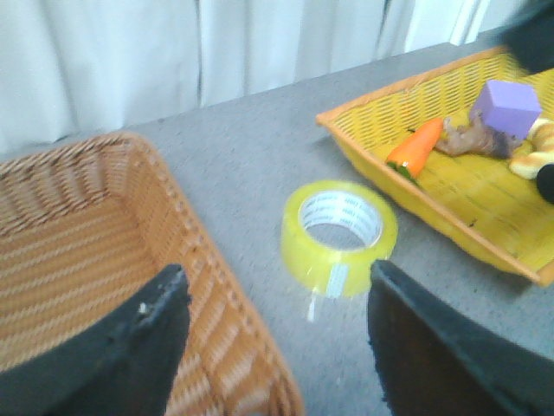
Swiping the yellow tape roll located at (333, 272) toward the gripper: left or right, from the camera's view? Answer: left
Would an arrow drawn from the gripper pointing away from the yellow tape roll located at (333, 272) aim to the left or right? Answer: left
